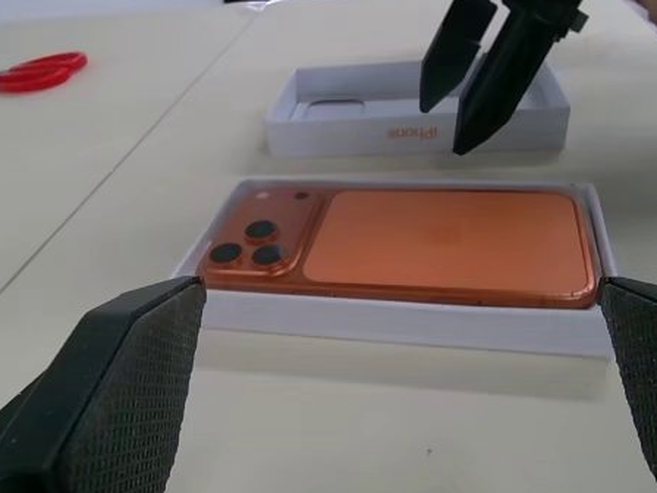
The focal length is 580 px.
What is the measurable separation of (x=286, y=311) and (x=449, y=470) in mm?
89

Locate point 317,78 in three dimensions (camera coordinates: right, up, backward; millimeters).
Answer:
(-7, 123, -418)

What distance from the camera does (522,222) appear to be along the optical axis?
24.3cm

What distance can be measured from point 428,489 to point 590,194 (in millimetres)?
158

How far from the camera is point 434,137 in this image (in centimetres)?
33.7

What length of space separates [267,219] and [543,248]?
12.2 centimetres

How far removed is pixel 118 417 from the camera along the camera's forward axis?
0.068m

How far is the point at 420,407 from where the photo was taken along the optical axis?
197 mm

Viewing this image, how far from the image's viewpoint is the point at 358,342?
0.227 m

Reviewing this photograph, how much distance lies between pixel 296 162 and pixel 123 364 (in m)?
0.297

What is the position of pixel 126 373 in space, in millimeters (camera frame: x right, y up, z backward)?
(-24, -15, -71)

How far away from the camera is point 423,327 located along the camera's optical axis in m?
0.217

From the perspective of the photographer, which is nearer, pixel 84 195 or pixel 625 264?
pixel 625 264

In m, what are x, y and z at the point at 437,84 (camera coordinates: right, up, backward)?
(0.062, 0.092, -0.323)

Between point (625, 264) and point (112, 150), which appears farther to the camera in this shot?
point (112, 150)

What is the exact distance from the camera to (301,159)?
363mm

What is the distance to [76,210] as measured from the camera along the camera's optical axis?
0.346 meters

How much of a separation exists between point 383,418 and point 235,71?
1.313 ft

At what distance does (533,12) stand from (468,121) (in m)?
0.059

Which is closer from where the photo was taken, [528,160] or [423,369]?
[423,369]

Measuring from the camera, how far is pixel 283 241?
252mm
